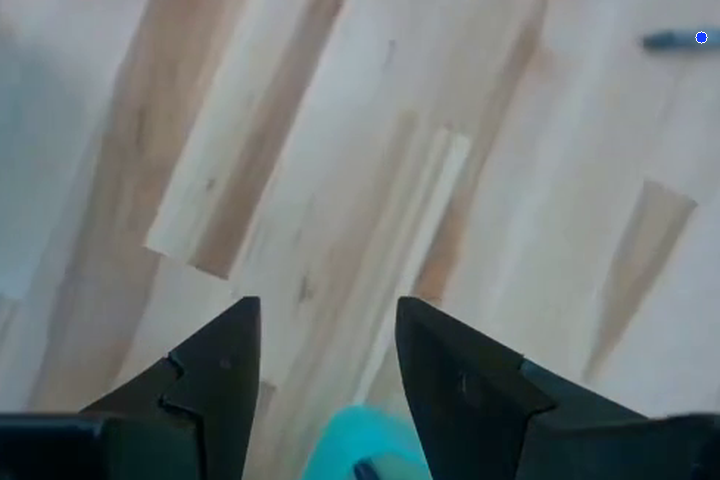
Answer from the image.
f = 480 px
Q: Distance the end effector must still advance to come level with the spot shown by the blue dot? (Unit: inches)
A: 6.8 inches from the fingertips.
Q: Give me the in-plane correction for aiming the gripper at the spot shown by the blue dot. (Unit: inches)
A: Move 8.0 inches right and 2.8 inches up.
